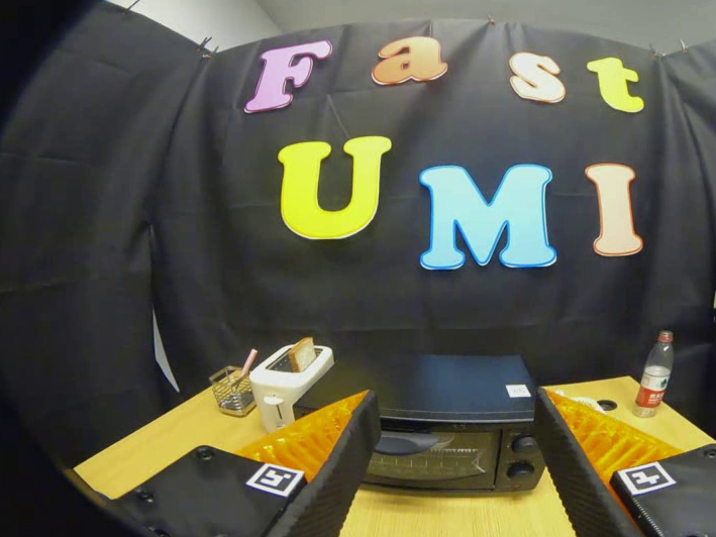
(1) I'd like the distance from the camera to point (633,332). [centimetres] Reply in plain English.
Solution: Point (633,332) lies at roughly 68.5cm from the camera.
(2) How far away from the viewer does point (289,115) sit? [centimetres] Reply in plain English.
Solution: Point (289,115) is at a depth of 94.9cm.
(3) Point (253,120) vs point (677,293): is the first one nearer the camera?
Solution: no
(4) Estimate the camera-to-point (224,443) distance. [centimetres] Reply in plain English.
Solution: The camera sees point (224,443) at a depth of 51.2cm.
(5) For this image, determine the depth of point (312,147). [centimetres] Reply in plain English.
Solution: In camera coordinates, point (312,147) has a depth of 90.8cm.
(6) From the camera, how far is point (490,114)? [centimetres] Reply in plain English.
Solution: In camera coordinates, point (490,114) has a depth of 79.7cm.
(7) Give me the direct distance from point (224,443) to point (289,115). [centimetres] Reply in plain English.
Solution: Point (224,443) and point (289,115) sit about 101.1cm from each other.
